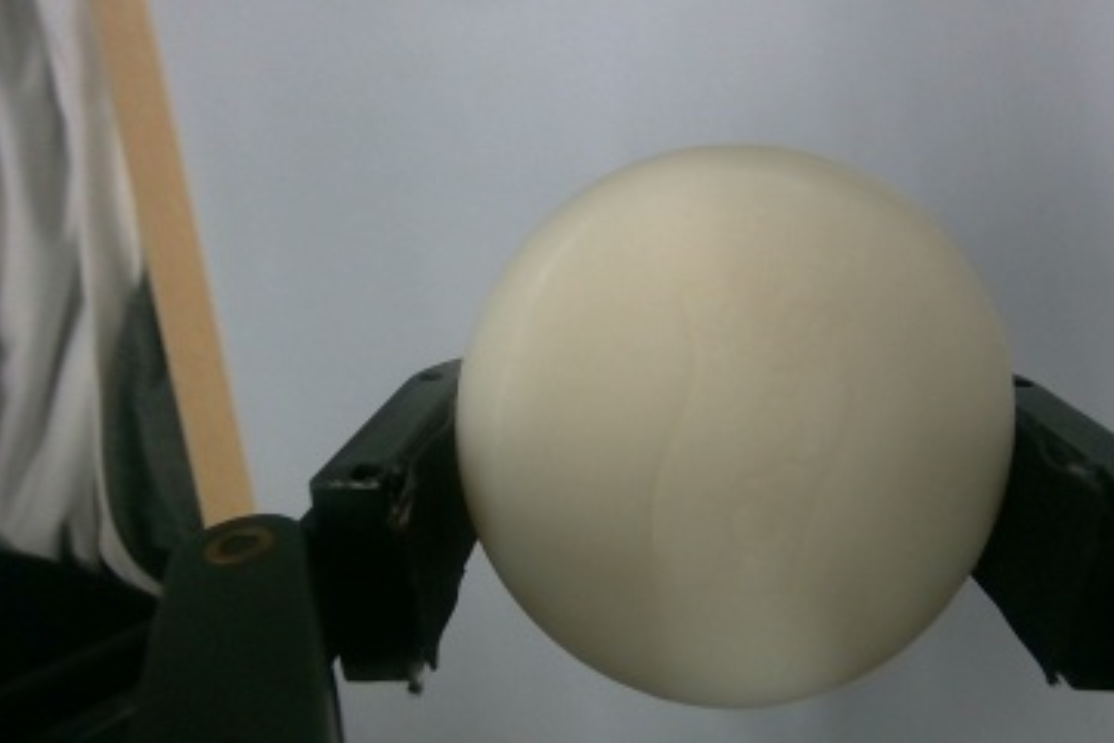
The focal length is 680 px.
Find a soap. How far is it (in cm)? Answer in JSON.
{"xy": [734, 404], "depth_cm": 6.5}
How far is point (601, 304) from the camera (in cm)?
6.6
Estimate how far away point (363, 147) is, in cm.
18.5
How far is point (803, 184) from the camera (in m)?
0.069
